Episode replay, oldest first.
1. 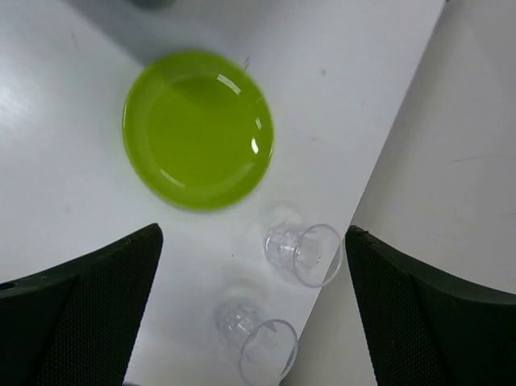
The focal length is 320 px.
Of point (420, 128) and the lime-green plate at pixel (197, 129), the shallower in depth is the lime-green plate at pixel (197, 129).
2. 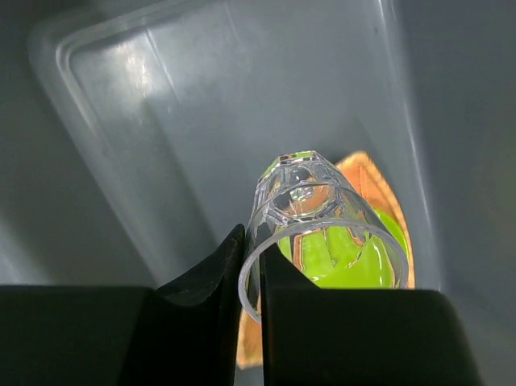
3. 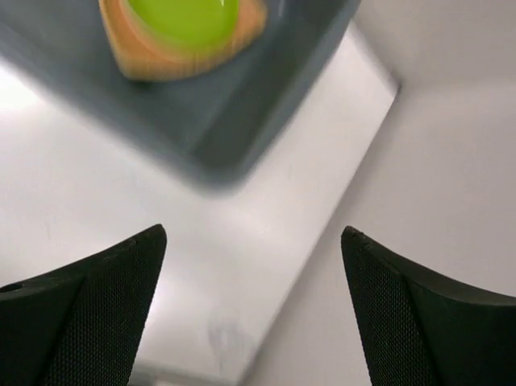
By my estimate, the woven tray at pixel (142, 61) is 0.376 metres from the camera.
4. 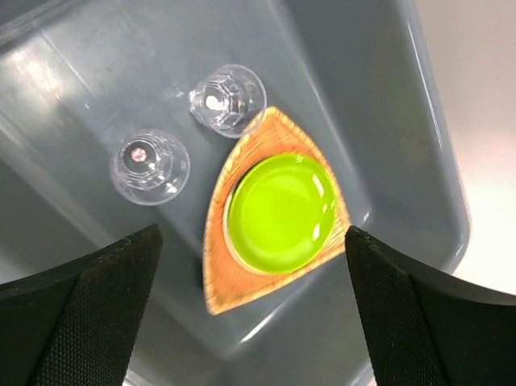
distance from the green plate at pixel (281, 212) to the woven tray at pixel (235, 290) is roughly 0.108 metres
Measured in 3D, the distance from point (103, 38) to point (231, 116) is 0.141 metres.
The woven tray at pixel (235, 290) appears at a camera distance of 0.352 metres.
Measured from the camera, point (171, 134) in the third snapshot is 0.454 metres away.
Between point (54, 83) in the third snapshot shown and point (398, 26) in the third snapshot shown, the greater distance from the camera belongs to point (398, 26) in the third snapshot shown.
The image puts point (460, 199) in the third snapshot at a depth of 0.518 metres.
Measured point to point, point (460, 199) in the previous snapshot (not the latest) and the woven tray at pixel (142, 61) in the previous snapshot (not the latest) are 0.520 metres apart.
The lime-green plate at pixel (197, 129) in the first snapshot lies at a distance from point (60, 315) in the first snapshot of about 0.238 metres.
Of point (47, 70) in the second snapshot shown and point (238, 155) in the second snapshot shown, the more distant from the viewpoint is point (238, 155) in the second snapshot shown.
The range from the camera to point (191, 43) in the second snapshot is 0.264 metres.
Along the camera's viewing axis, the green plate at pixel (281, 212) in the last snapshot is 0.392 metres out.
